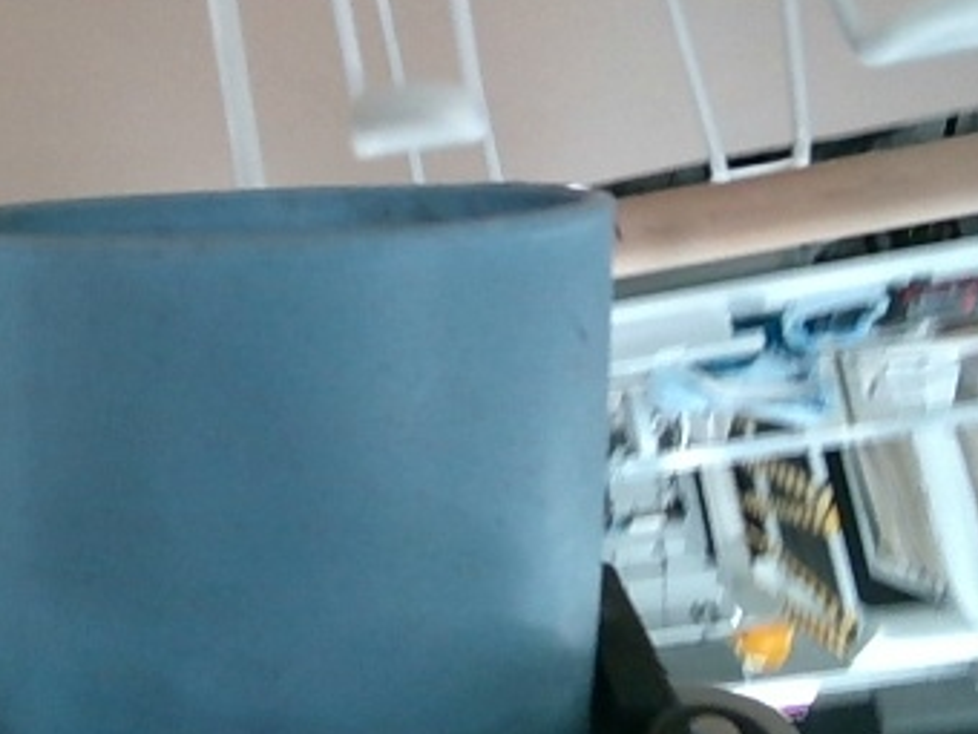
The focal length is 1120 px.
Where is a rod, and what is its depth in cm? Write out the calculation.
Position in the image: (933, 171)
Edge pixels: (939, 141), (953, 218)
Span in the image = √((953 - 939)² + (218 - 141)²) = 78 px
Physical span ≈ 1.4 cm
Depth = focal length · physical span / span in the image = 1120 · 1.4 / 78 = 20.1 cm
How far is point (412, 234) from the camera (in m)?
0.088
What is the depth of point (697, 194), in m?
0.196
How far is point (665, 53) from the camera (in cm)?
62.1
